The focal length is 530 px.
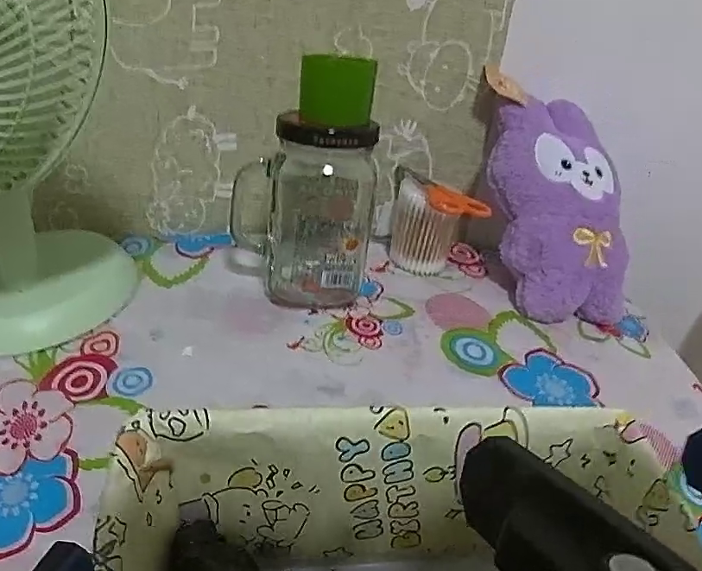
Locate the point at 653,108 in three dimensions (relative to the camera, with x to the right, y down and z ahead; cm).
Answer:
(35.1, -22.4, 52.8)

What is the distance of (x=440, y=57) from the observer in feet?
1.548

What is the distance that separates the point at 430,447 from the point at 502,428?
28 millimetres

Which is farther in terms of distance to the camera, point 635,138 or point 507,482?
point 635,138

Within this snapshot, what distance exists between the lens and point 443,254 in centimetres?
48.6

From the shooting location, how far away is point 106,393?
300 mm

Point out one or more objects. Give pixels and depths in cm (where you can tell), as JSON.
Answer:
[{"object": "purple plush bunny", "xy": [561, 218], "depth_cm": 43.4}, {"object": "yellow cartoon-print storage box", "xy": [371, 485], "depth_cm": 18.1}, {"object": "glass mug jar", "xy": [316, 218]}, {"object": "cotton swab holder", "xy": [426, 225], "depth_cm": 46.3}]

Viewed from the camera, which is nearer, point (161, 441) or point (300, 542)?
point (161, 441)

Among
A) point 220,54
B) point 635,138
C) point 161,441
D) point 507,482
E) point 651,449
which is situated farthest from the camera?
point 635,138

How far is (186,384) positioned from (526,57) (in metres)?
0.439

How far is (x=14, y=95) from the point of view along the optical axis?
22.2 centimetres

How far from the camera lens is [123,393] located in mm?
302

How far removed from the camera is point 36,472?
238 millimetres

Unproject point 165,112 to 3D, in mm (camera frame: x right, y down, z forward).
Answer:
(-163, -164, 448)

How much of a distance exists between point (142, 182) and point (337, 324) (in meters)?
0.239

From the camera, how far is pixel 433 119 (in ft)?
1.650

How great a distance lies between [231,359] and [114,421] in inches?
3.61

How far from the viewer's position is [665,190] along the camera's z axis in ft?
1.929
